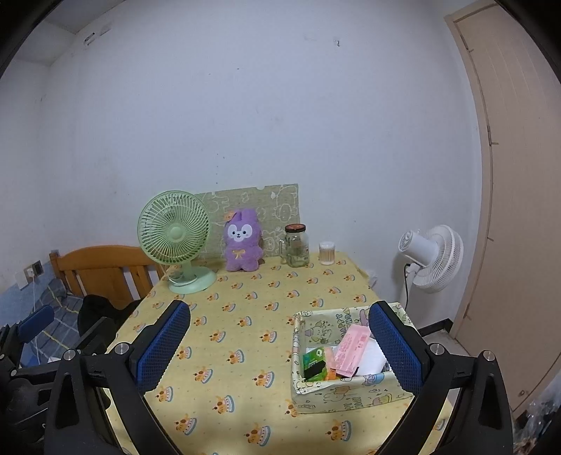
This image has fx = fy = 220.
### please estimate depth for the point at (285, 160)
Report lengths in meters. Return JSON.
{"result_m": 0.754}

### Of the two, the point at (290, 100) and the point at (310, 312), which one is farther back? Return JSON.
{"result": "point at (290, 100)"}

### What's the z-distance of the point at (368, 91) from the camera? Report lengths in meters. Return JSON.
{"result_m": 0.666}

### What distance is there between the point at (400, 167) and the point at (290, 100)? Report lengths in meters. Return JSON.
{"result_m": 0.525}

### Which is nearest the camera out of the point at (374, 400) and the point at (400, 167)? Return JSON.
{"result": "point at (374, 400)"}

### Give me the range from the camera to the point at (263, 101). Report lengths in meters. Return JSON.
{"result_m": 0.677}

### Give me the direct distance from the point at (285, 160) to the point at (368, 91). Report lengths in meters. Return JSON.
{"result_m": 0.467}

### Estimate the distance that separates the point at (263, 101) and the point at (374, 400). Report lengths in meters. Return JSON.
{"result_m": 0.894}

